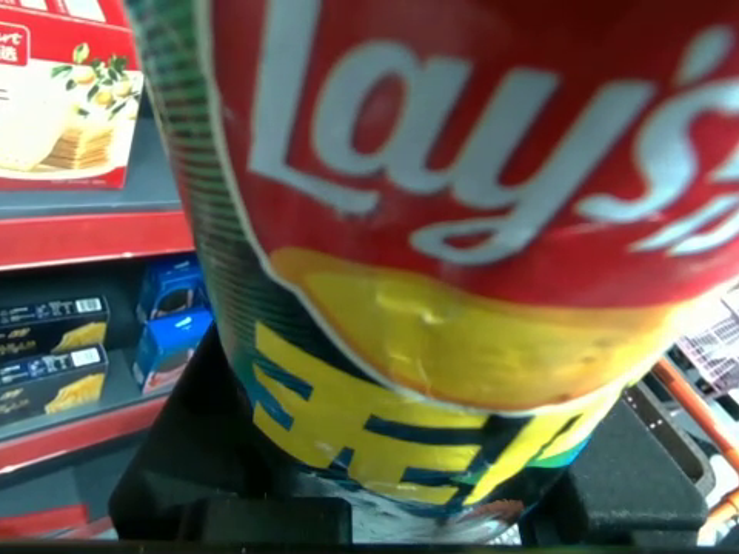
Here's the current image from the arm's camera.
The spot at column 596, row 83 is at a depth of 3.8 centimetres.
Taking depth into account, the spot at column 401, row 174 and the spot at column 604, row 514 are 6.1 centimetres apart.
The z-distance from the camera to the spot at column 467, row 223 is 4.5 centimetres.
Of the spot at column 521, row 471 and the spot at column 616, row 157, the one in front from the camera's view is the spot at column 616, row 157.
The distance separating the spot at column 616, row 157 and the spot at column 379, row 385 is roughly 3.3 centimetres.
